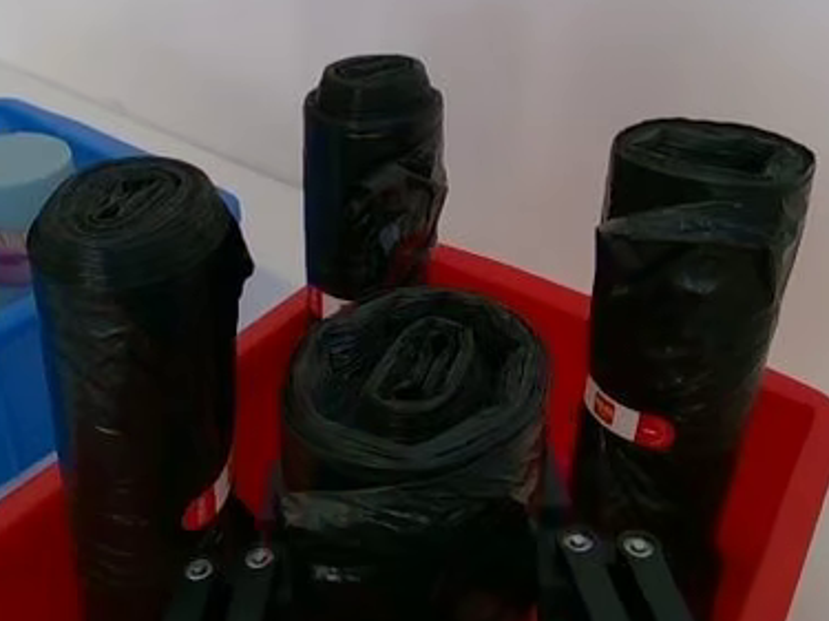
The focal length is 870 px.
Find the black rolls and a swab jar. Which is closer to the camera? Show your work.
Black rolls: pixel (695, 281), depth ≈ 19.8 cm
Swab jar: pixel (3, 215), depth ≈ 34.8 cm
Compare the depths: 19.8 < 34.8
Closer: black rolls
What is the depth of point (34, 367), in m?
0.306
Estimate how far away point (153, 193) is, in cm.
17.4
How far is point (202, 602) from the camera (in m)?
0.130
